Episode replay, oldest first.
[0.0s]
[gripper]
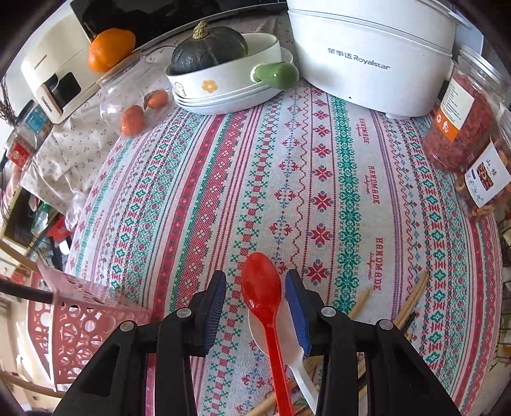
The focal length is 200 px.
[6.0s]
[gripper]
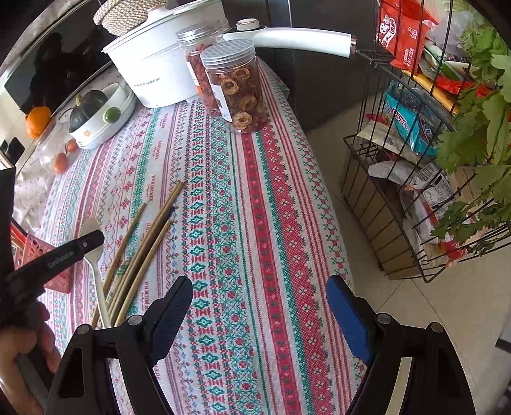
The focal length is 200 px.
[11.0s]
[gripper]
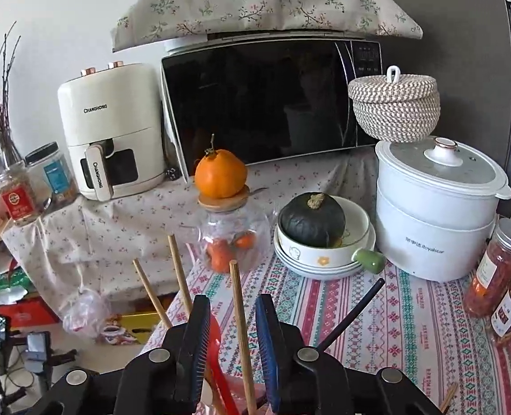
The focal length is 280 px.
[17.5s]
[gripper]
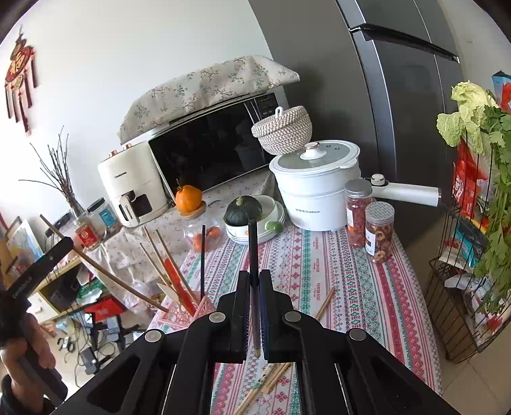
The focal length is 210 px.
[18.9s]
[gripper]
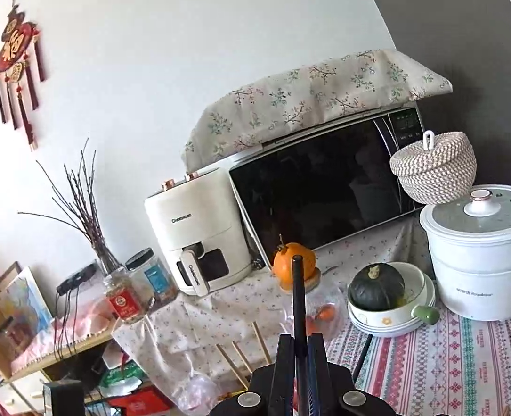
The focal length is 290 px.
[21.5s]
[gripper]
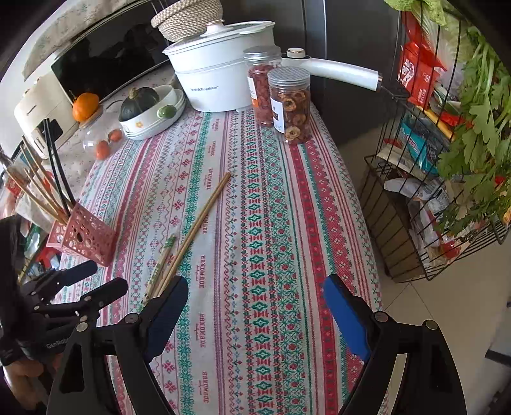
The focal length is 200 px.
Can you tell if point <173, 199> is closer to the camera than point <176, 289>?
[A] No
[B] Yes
[A] No
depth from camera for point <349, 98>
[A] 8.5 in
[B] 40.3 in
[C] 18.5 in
[C] 18.5 in
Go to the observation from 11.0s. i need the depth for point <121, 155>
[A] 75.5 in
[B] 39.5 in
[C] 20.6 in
[C] 20.6 in
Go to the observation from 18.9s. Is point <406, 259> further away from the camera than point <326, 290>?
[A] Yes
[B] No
[A] Yes
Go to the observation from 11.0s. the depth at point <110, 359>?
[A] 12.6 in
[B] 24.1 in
[B] 24.1 in
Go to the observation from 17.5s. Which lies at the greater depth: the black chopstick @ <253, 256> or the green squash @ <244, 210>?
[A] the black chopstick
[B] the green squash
[B] the green squash
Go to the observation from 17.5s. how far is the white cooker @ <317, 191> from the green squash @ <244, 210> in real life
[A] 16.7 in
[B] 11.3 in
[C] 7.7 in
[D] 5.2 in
[C] 7.7 in
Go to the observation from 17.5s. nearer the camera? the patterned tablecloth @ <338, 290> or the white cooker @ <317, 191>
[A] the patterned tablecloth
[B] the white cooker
[A] the patterned tablecloth
